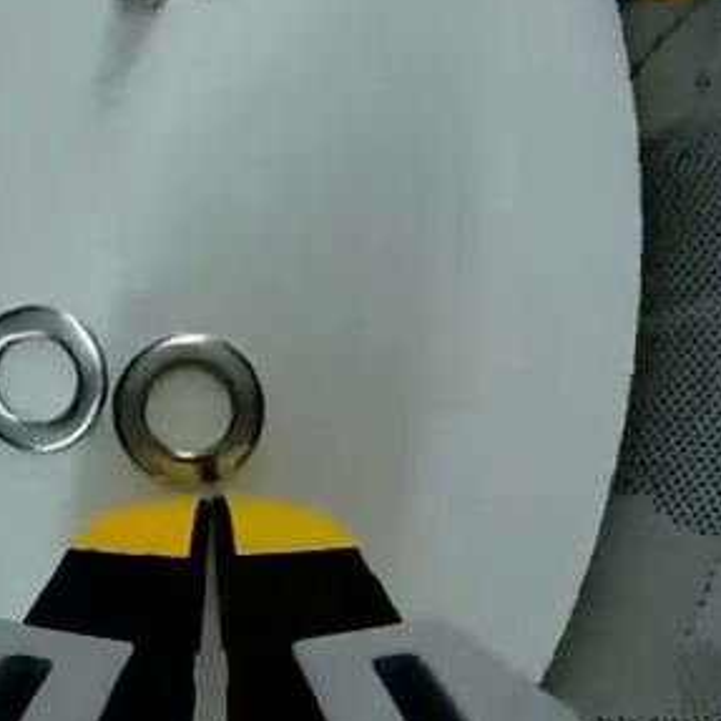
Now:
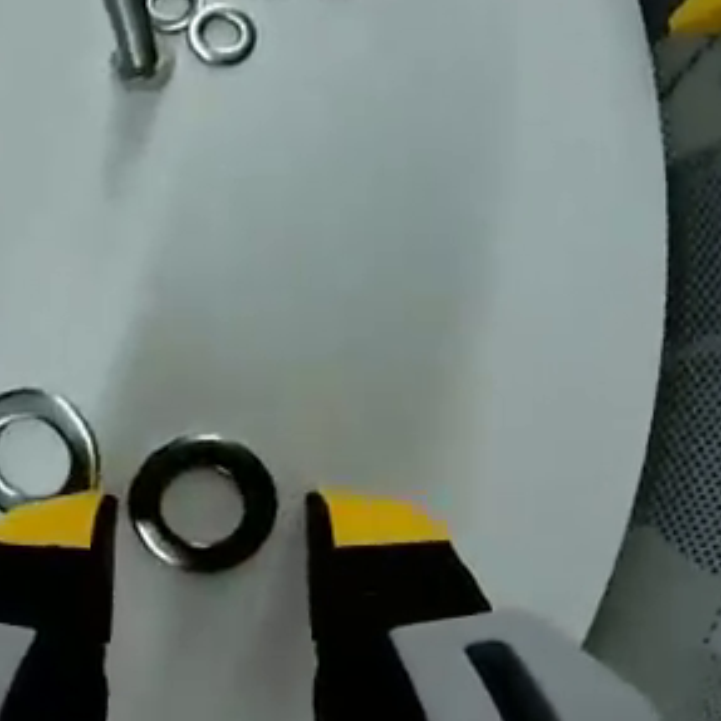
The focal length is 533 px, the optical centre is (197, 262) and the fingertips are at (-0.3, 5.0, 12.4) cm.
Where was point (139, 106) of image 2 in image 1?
[135, 25]
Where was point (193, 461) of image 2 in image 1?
[180, 361]
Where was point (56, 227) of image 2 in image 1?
[52, 134]
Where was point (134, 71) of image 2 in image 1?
out of view
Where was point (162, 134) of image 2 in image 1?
[156, 51]
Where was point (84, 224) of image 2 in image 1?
[79, 132]
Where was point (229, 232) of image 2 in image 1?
[219, 141]
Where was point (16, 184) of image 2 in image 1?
[14, 94]
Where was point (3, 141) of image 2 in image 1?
[4, 55]
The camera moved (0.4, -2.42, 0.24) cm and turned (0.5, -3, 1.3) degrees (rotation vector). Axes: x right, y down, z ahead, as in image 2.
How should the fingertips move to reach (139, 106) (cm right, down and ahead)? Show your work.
In image 1: (135, 25)
Lens distortion: too large to triangulate
Depth ≈ 14.2 cm
Right of the camera ≈ -1.6 cm
Down from the camera ≈ -4.3 cm
Offset = (right, down, depth) − fingertips = (-1.6, -4.3, 14.2) − (-0.3, 5.0, 12.4) = (-1.3, -9.3, 1.8) cm
Would the fingertips close on that exact spot? no
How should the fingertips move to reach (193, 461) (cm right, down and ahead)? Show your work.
In image 1: (180, 361)
Lens distortion: too large to triangulate
Depth ≈ 12.7 cm
Right of the camera ≈ -0.1 cm
Down from the camera ≈ 5.0 cm
Offset = (right, down, depth) − fingertips = (-0.1, 5.0, 12.7) − (-0.3, 5.0, 12.4) = (0.2, 0.0, 0.3) cm
Would the fingertips close on that exact spot? yes
